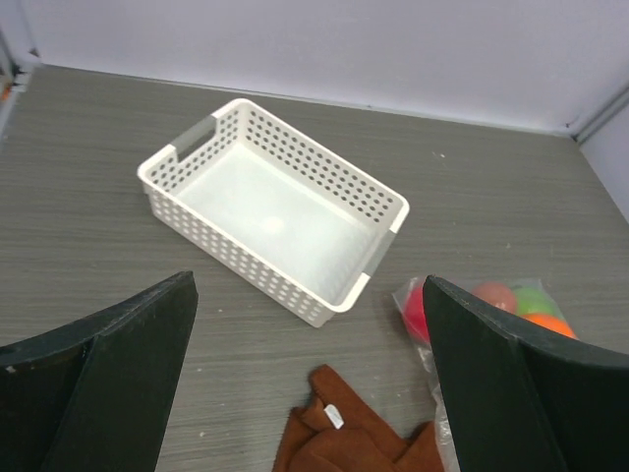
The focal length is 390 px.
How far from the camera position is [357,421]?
1.384ft

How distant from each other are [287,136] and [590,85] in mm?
703

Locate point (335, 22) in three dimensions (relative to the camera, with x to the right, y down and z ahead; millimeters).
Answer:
(34, -360, 639)

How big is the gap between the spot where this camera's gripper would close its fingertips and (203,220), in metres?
0.313

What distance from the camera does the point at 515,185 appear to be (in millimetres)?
747

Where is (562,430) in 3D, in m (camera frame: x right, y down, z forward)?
(0.044, 0.034, 0.067)

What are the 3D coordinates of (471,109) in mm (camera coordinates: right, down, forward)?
(340, -278, 833)

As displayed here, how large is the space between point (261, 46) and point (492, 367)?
68.4 centimetres

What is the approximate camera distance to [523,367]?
79 millimetres

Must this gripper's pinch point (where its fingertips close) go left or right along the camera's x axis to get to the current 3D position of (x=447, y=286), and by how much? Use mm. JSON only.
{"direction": "right", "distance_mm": 46}

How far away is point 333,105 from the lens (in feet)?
2.429

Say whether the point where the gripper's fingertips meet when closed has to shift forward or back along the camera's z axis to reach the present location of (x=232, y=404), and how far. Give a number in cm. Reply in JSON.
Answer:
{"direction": "forward", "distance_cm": 26.6}

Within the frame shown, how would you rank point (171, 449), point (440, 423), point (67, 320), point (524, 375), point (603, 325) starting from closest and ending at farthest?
point (524, 375), point (171, 449), point (67, 320), point (440, 423), point (603, 325)

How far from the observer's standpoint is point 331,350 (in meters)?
0.476

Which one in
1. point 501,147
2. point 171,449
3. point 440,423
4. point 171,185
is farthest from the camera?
point 501,147

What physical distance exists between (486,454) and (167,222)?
471mm

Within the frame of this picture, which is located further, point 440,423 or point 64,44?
point 64,44

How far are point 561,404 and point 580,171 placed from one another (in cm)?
94.9

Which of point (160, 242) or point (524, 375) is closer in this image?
point (524, 375)

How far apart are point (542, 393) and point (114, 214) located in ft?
1.739

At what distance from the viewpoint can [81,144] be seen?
21.69 inches

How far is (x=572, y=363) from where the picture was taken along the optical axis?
65 millimetres

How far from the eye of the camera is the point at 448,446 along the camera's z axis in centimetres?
44.9

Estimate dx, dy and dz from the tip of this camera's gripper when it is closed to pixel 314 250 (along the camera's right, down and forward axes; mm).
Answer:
(1, 1, 395)

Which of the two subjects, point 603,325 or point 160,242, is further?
point 603,325

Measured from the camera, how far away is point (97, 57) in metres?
0.636

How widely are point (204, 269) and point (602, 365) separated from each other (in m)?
0.468
